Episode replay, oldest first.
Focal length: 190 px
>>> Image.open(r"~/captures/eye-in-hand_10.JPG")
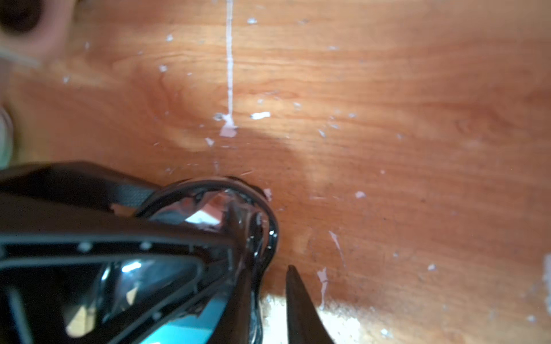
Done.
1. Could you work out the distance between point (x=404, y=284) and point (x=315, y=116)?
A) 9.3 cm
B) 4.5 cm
A
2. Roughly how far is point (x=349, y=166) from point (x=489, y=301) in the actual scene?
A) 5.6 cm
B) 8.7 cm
B
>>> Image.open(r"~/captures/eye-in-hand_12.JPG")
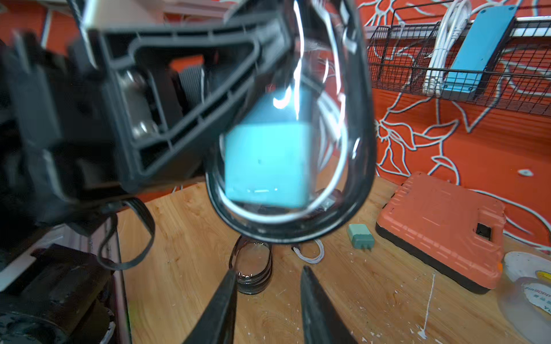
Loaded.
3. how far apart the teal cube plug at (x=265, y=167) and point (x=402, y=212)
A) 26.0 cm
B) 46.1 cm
B
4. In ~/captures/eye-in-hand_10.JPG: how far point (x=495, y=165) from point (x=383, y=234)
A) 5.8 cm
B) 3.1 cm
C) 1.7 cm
A
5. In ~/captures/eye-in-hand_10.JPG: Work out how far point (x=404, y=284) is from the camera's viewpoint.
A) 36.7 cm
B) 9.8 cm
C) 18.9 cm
B
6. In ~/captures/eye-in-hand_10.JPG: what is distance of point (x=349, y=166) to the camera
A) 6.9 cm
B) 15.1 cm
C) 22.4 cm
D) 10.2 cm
D
